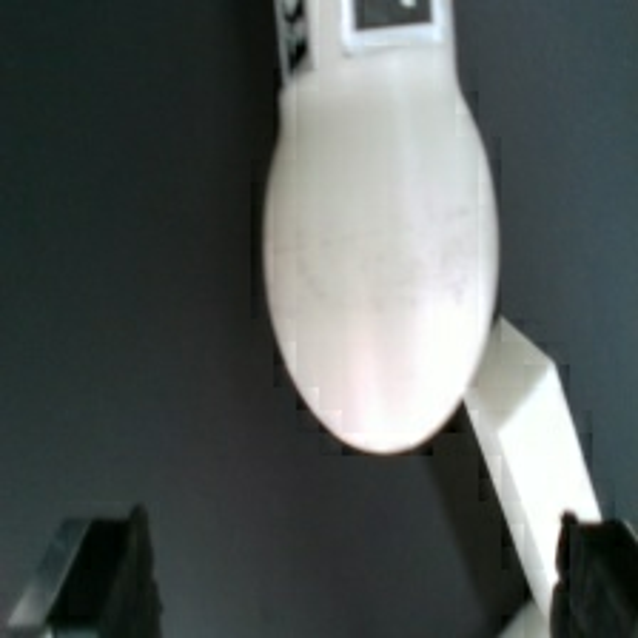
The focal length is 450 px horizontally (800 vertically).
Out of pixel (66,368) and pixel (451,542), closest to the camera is pixel (66,368).
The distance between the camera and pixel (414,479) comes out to 16.6 centimeters.
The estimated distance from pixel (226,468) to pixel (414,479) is 6.8 centimeters.
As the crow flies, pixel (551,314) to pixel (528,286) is 1.1 centimeters.
